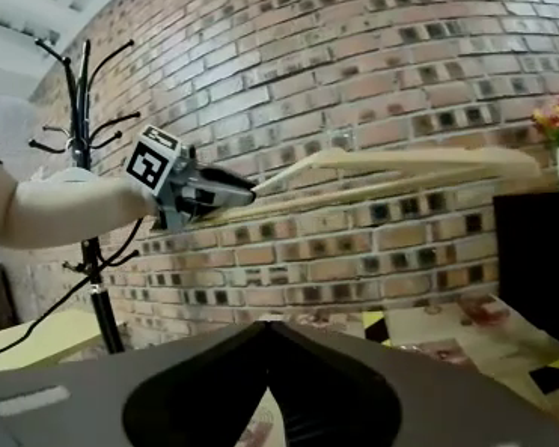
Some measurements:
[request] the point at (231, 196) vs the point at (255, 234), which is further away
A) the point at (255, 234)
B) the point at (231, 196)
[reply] A
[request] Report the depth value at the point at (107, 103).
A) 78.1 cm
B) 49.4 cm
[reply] A
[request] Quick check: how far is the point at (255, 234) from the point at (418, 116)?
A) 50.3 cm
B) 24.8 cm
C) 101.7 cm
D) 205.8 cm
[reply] A
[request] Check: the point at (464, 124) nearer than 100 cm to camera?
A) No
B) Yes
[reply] B
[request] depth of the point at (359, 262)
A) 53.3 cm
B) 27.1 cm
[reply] A
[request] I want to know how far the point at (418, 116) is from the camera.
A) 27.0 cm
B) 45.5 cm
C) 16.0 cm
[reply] B
